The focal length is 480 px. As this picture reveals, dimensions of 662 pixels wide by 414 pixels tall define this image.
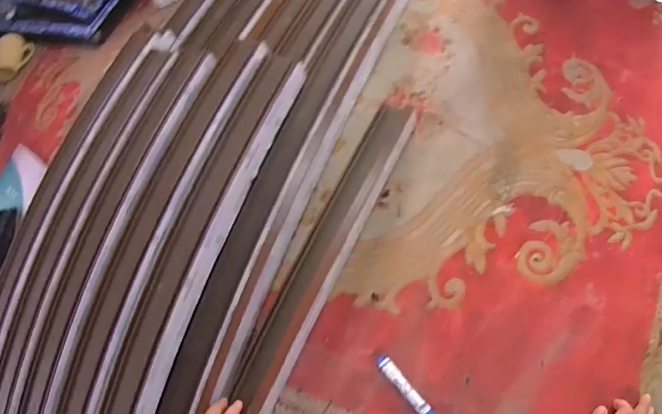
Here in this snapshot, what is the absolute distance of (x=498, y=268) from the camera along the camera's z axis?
0.682 m

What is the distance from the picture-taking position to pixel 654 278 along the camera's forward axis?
61.5cm

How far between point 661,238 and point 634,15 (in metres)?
0.511

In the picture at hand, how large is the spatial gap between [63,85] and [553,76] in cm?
109.6

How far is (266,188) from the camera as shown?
0.707m

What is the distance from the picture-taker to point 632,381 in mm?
568

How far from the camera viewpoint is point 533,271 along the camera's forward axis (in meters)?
0.668

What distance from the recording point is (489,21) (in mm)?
862

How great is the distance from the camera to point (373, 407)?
63.5 centimetres

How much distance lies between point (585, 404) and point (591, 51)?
26.12 inches

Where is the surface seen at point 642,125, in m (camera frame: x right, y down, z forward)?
(0.558, -0.157, 0.722)

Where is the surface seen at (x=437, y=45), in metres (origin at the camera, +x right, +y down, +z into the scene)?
(0.198, -0.314, 0.862)

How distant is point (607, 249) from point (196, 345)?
2.099 ft

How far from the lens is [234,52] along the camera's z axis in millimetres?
756

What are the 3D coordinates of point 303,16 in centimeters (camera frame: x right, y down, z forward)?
(-5.9, -35.0, 83.0)

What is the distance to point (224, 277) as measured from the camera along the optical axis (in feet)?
2.200
